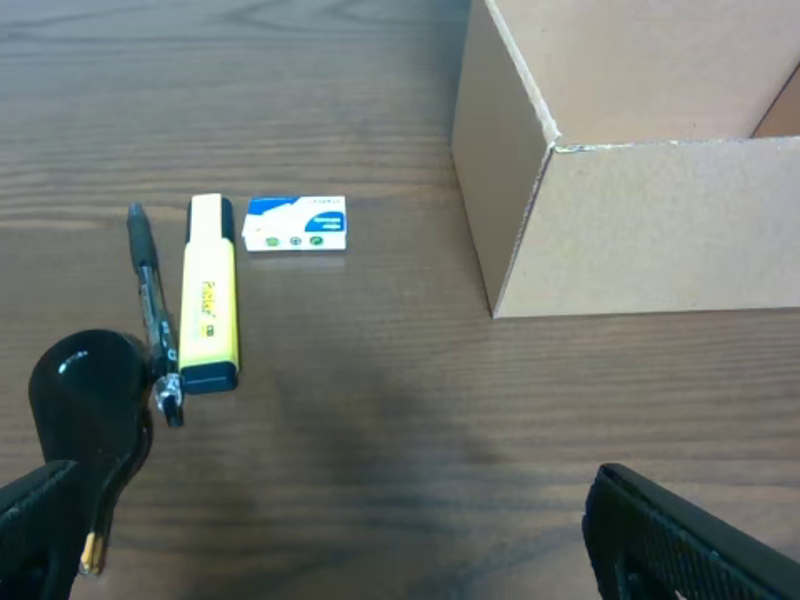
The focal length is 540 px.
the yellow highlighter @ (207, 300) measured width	2.5 cm.
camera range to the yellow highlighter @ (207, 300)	24.9 cm.
